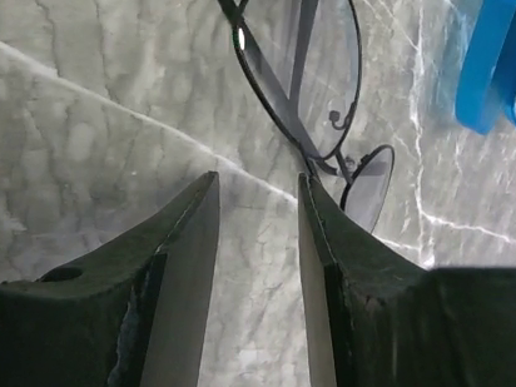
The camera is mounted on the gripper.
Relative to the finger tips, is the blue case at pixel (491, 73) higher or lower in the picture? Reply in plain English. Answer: The blue case at pixel (491, 73) is higher in the picture.
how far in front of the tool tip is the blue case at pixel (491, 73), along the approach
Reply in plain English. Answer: 0.069 meters along the approach axis.
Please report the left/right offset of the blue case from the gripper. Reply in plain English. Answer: 0.097 meters right, roughly.
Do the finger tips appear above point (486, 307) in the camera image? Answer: Yes.
